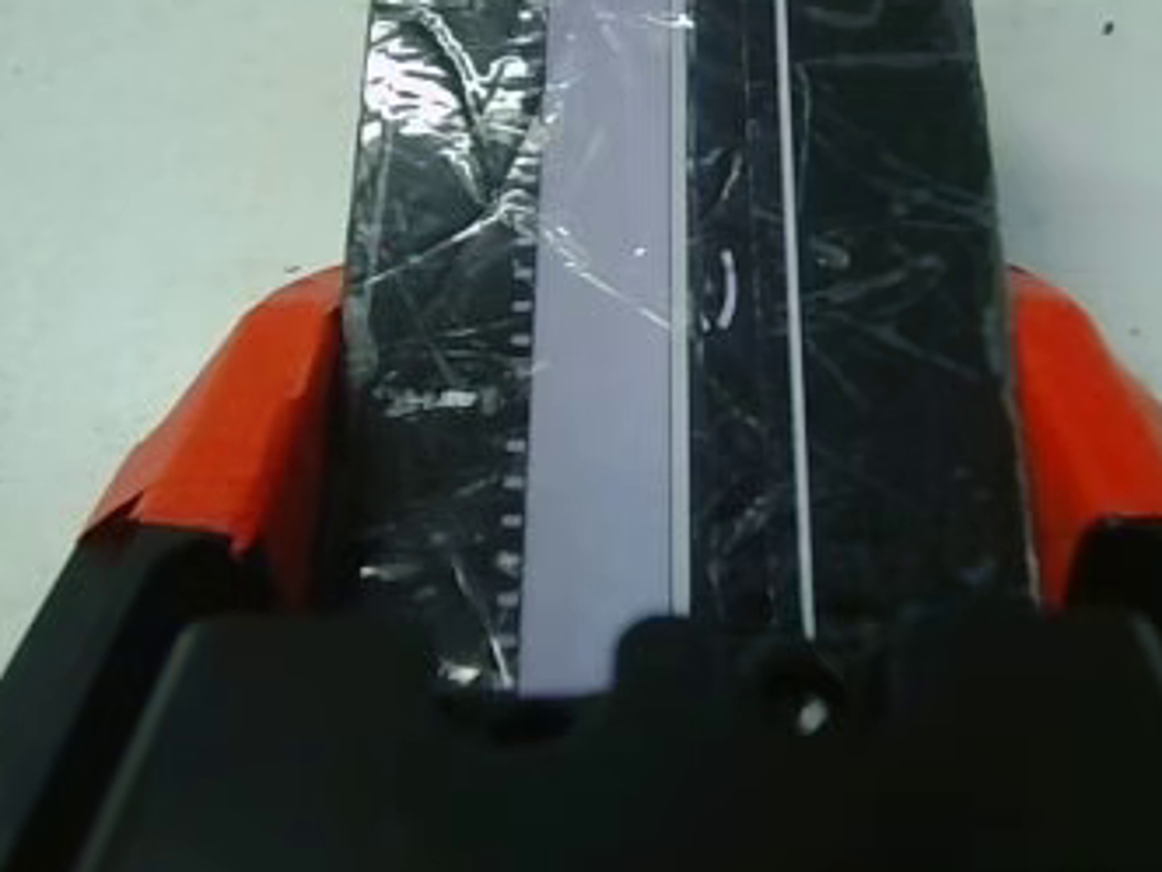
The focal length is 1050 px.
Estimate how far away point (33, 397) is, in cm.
15.2
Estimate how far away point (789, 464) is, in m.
0.099
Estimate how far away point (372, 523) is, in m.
0.100
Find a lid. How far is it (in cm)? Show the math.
Location: (666, 173)
Opposite edges: (351, 240), (993, 200)
Span in pixels = √((993 − 351)² + (240 − 200)²) = 643 px
Actual span ≈ 6.6 cm
Distance from the camera = focal length × actual span ÷ span in pixels = 1050 × 6.6 ÷ 643 = 10.8 cm
